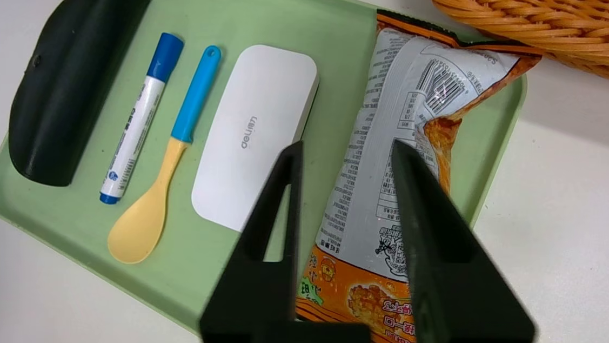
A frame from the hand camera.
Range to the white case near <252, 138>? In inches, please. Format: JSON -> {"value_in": 9.4}
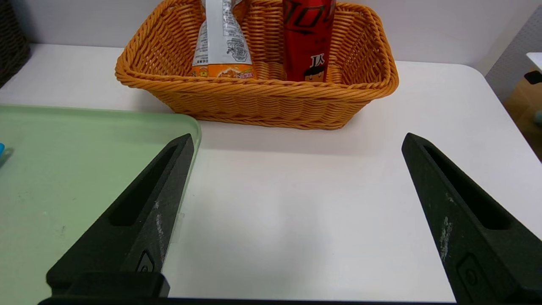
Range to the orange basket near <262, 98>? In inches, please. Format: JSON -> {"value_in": 11.2}
